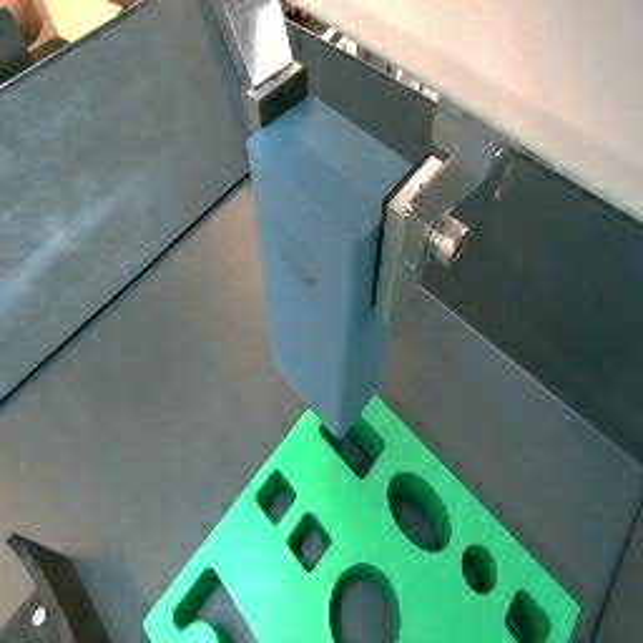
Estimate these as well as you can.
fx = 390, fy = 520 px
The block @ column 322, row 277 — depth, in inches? It's about 5.3 inches away.
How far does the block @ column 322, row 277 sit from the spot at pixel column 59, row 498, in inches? About 15.4 inches.
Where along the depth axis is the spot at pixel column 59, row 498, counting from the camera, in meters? 0.390 meters or so.
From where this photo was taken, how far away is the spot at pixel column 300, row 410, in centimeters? Depth: 41.7 centimeters.
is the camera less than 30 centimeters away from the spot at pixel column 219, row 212 no
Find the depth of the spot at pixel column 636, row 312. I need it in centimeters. 31.3 centimeters from the camera.
